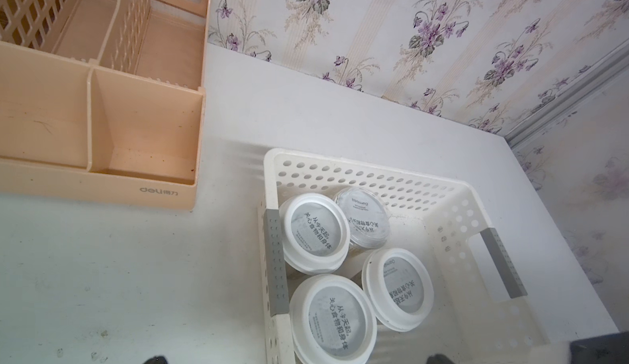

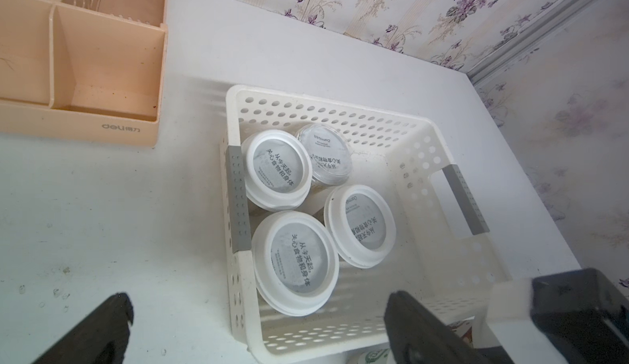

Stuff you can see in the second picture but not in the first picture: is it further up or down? down
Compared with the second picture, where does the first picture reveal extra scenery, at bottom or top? top
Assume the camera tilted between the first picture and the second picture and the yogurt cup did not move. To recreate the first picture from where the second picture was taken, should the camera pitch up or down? up
